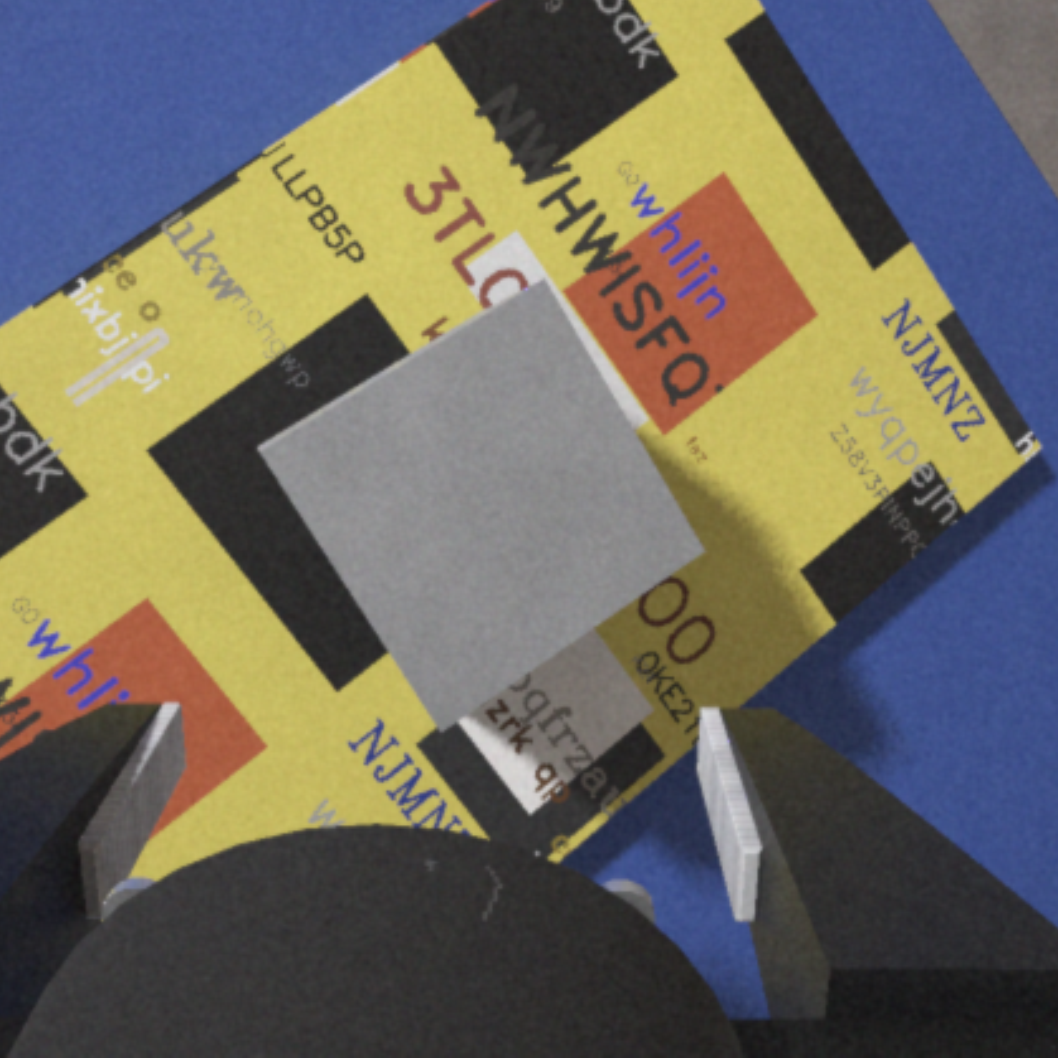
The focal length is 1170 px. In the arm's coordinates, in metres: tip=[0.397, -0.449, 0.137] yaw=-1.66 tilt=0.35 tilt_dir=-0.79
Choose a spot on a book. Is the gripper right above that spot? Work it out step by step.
Book: at (326, 266)
Spot straight below the gripper: (398, 666)
Gap right in the image ≈ -0.008 m
Gap up in the image ≈ 0.071 m
Image right, in the arm's axes = (cos(yaw), sin(yaw)) = (cos(-1.66), sin(-1.66)) = (-0.089, -0.996)
Image up, in the arm's axes = (-sin(yaw), cos(yaw)) = (0.996, -0.089)
Move = gap right * image right + gap up * image up = -0.008 * (-0.089, -0.996) + 0.071 * (0.996, -0.089) = (0.071, 0.002) m
Goal = tip + move = (0.397, -0.449) + (0.071, 0.002) = (0.468, -0.447) m
Length of the move = sqrt(0.071^2 + 0.002^2) = 0.071 m
Lined up (within 0.02 m)? 0.071 >= 0.02, so no
